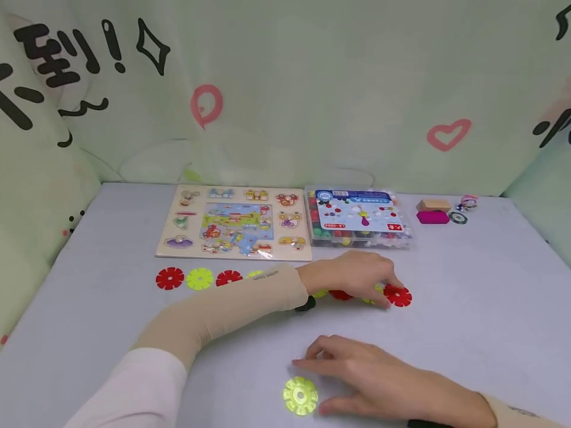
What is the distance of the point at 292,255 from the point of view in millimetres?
567

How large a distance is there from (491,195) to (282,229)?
544mm

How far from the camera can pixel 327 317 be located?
49.2cm

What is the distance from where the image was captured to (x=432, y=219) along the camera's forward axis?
2.234 feet

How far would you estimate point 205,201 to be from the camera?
25.20 inches

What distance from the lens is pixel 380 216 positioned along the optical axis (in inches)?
24.42

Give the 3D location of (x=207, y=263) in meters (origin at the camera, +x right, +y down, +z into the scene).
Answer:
(-0.145, 0.103, 0.530)

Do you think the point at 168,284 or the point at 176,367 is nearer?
the point at 176,367

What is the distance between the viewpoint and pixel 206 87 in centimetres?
53.1

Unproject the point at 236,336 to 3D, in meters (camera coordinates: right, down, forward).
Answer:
(-0.077, 0.213, 0.449)

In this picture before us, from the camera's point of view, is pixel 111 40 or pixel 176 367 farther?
pixel 111 40

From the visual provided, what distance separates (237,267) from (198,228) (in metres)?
0.13

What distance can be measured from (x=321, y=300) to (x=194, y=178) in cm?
41.5

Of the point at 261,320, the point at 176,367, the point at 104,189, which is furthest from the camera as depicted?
the point at 104,189

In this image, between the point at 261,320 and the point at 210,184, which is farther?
the point at 210,184

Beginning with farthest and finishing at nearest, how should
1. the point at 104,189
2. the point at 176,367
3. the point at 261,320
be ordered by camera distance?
the point at 104,189
the point at 261,320
the point at 176,367

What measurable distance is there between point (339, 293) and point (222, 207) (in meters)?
0.31

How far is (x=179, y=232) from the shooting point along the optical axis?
22.44 inches

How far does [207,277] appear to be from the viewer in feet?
1.68

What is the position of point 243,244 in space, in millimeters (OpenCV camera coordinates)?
(-83, 67, 568)

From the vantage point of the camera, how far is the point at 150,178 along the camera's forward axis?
663mm

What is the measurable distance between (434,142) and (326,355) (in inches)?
20.27

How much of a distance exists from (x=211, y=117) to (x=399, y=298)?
0.52 m
